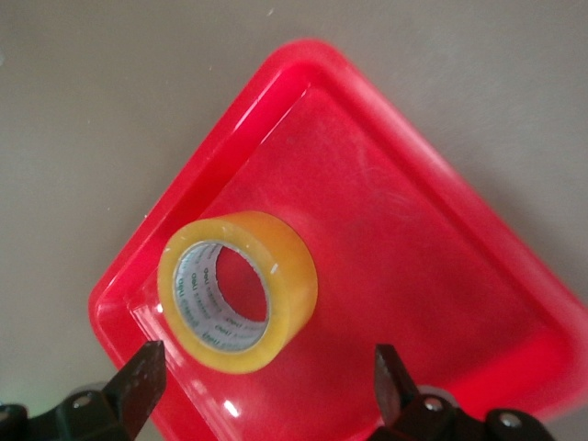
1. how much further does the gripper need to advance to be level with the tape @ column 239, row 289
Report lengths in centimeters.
13.7 centimeters.
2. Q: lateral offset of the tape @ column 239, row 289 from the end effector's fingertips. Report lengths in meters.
0.036 meters to the left.
